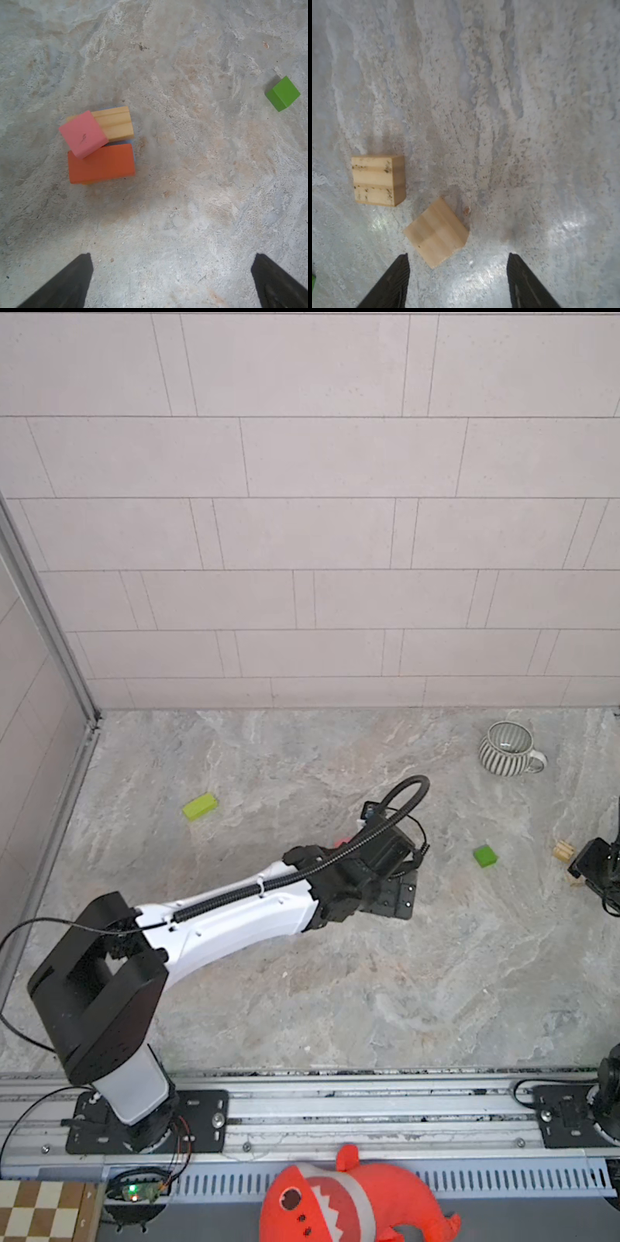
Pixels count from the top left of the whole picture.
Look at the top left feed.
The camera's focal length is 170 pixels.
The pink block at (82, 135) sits 16.3 centimeters from the camera.
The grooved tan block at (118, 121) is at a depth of 18.1 centimeters.
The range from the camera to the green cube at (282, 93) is 21.1 centimeters.
